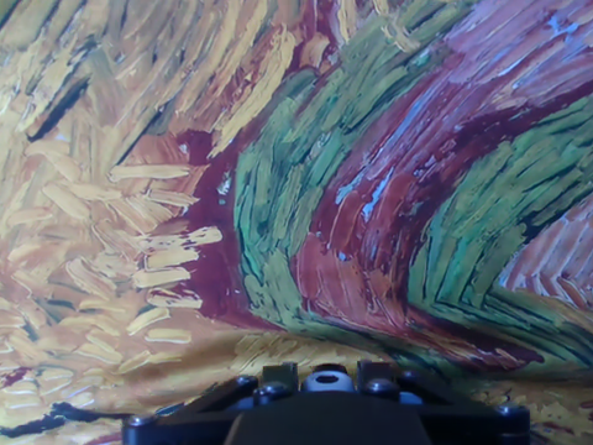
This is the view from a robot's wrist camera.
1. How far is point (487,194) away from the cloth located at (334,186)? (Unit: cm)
approximately 11.2 cm
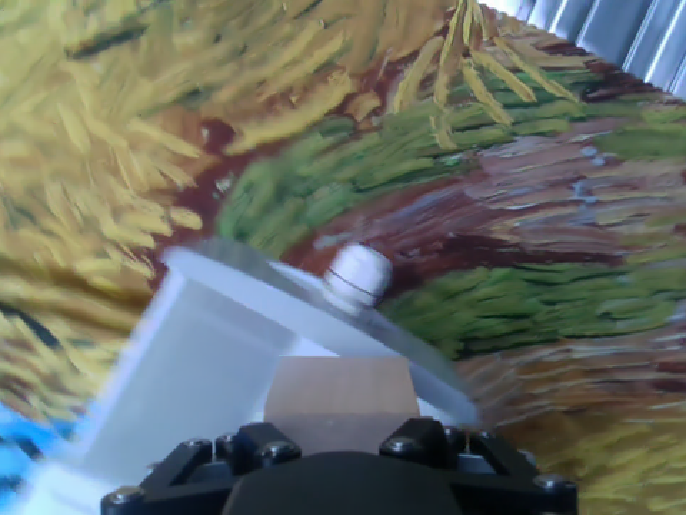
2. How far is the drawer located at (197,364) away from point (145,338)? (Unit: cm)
approximately 8.1 cm
